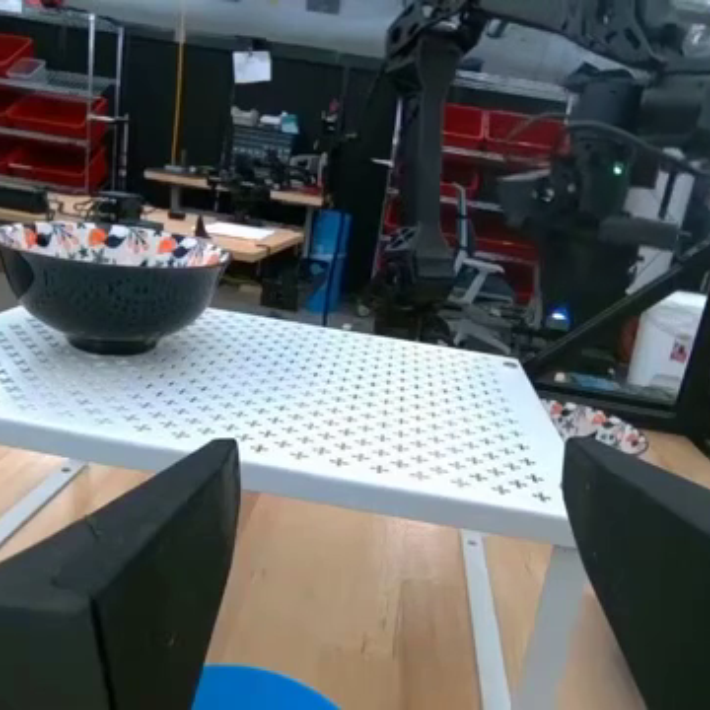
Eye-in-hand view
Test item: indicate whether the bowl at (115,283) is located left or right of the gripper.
left
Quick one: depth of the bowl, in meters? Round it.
0.29
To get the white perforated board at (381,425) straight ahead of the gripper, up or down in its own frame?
down
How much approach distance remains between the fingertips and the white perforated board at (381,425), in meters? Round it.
0.17
